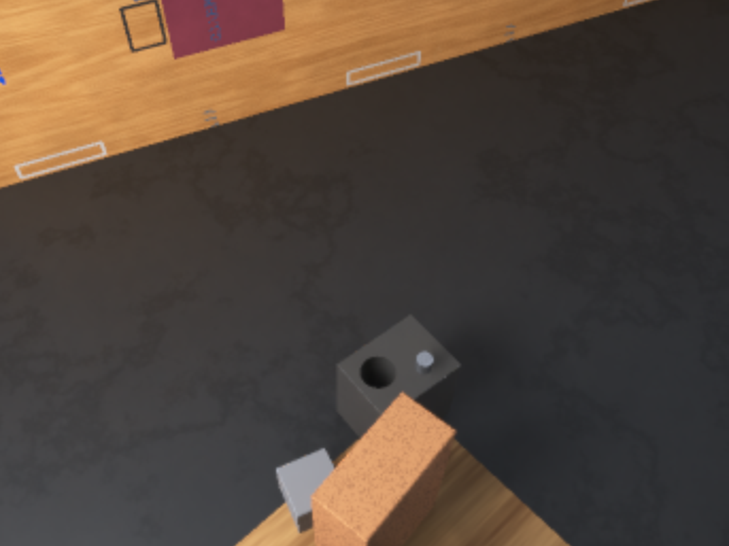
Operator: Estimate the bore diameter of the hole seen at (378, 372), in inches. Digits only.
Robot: 1
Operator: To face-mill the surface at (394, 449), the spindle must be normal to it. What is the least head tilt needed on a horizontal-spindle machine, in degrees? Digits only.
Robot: 90
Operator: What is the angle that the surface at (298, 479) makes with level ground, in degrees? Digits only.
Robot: 0
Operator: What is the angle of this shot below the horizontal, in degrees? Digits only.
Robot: 54
